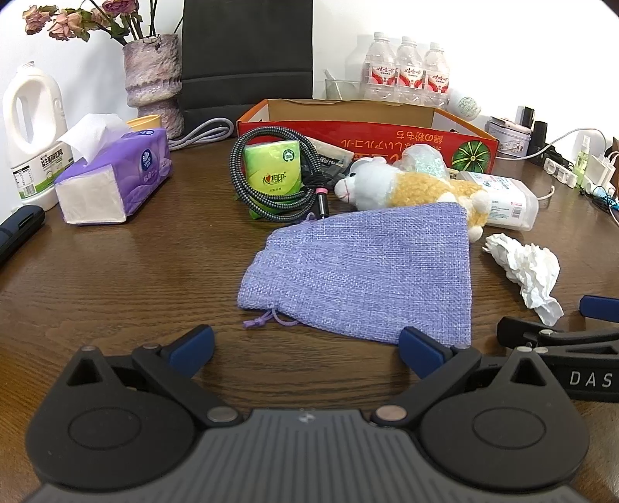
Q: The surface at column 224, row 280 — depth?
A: 20.0 centimeters
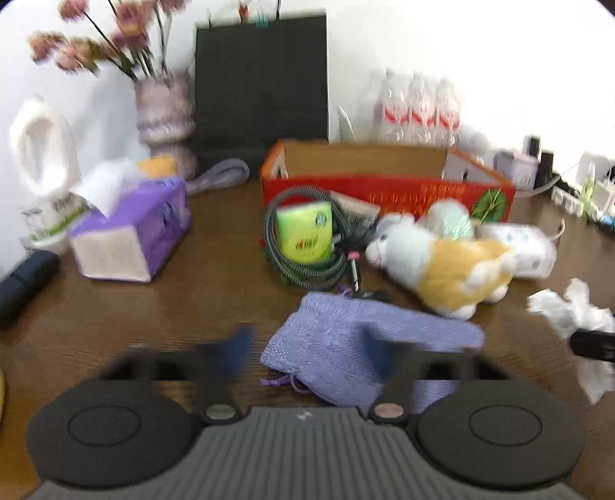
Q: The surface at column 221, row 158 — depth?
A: 52.1 centimeters
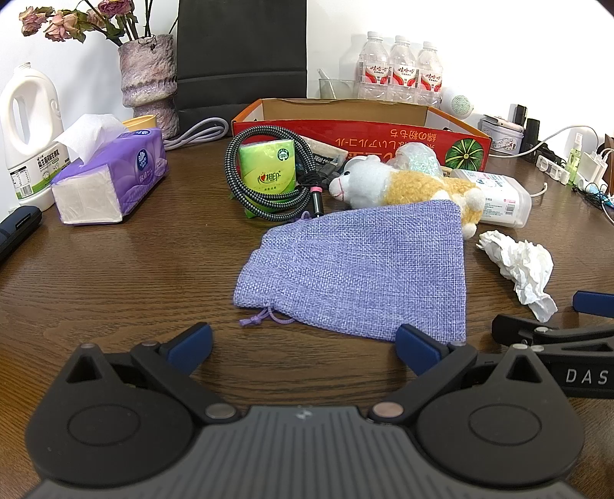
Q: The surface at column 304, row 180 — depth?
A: 26.1 centimeters
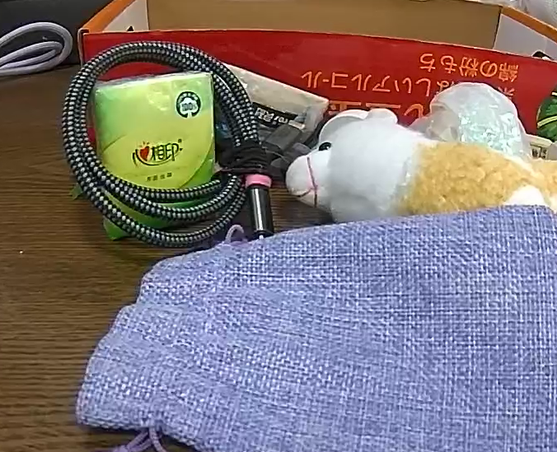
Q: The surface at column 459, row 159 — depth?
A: 21.1 centimeters
